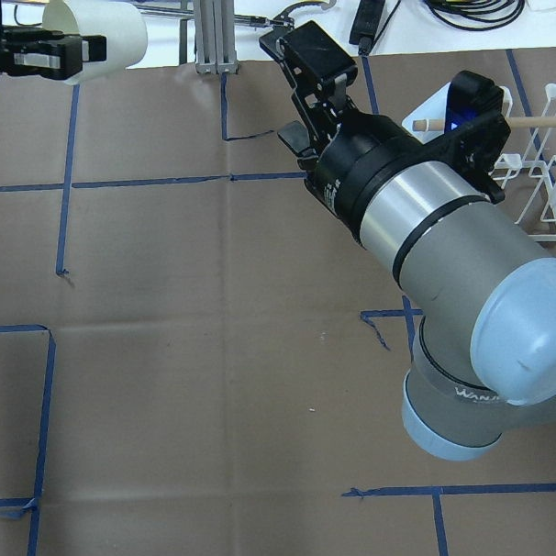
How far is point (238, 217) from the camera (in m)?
0.951
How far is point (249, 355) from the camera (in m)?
0.863
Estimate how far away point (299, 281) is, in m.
0.906
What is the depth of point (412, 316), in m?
0.873
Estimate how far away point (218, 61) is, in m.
1.045
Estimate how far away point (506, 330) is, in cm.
34.3
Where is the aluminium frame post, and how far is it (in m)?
(215, 20), 0.974 m
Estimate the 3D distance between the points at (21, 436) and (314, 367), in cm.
39.3
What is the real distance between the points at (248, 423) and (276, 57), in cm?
47.1
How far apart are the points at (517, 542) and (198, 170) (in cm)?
66.9
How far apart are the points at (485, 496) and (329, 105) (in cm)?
54.1
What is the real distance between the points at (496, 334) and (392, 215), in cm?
10.1
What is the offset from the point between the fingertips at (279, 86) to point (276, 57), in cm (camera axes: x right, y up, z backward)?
-0.8, 0.1, 5.5
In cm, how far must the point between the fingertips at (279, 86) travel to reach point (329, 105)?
10.5
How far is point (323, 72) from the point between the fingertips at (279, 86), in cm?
11.6
